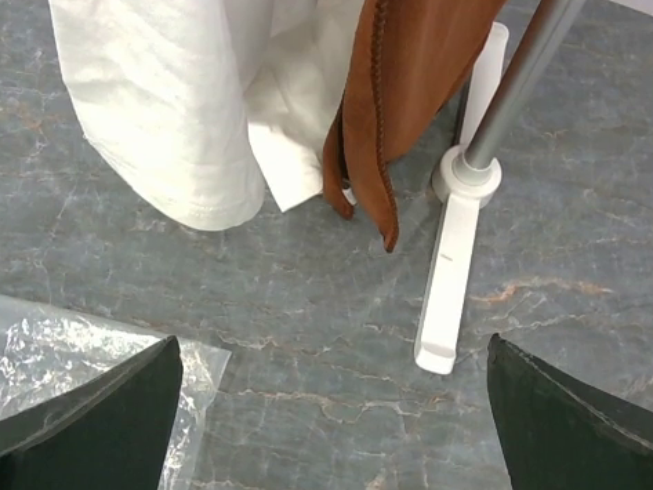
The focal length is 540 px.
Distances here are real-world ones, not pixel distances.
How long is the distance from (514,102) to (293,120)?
0.609ft

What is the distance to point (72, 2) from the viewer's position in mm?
186

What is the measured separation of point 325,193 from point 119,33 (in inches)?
10.71

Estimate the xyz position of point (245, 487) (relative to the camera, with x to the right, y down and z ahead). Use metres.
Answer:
(-0.059, 0.177, 0.384)

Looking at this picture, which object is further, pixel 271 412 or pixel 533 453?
pixel 271 412

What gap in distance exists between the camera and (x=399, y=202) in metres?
0.492

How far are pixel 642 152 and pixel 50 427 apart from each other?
605 millimetres

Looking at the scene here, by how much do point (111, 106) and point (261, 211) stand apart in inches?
9.89

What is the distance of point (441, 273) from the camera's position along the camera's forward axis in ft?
1.470

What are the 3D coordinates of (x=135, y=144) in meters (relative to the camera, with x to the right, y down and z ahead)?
(-0.083, -0.044, 0.240)

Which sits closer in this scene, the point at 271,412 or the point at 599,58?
the point at 271,412

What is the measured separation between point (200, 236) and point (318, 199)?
107 millimetres

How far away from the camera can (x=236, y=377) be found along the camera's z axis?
16.35 inches

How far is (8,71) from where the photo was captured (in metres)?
0.509

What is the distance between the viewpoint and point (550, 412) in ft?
0.337

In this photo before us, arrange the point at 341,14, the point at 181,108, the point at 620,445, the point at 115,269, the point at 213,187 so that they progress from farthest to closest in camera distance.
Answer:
the point at 115,269 → the point at 341,14 → the point at 213,187 → the point at 181,108 → the point at 620,445

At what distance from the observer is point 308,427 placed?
1.329 ft

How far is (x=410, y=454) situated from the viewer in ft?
1.324

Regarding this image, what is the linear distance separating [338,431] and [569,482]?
330mm

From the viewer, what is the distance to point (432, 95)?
38.1 centimetres

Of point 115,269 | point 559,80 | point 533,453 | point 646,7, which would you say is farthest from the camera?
point 646,7

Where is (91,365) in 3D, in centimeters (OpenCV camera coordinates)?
(-17.8, 9.2, 40.8)

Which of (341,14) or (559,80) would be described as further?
(559,80)
